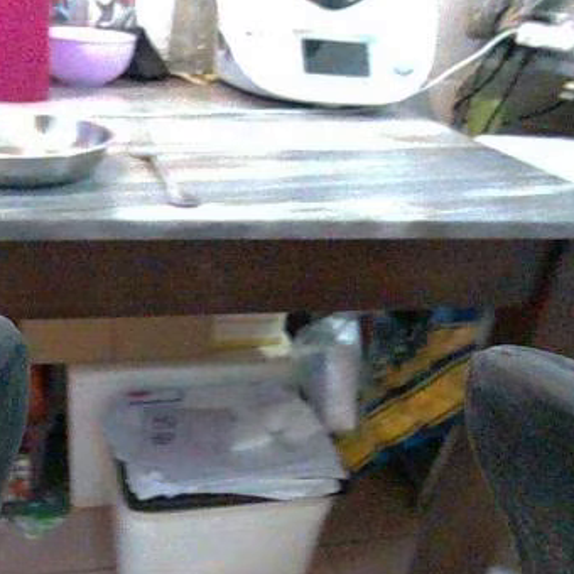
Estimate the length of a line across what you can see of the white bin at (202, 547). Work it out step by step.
Actual size ≈ 29.5 cm
Endpoints: (117, 545), (313, 551)
Apparent size = √((313 - 117)² + (551 - 545)²) = 196 px
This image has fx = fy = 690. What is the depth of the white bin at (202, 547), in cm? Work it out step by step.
Depth = focal length · actual size / apparent size = 690 · 29.5 / 196 = 103.9 cm
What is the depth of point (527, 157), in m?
0.79
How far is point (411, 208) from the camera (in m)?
0.54
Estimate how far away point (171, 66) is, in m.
1.03
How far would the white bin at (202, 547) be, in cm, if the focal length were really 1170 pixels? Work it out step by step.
Depth = focal length · actual size / apparent size = 1170 · 29.5 / 196 = 176.1 cm
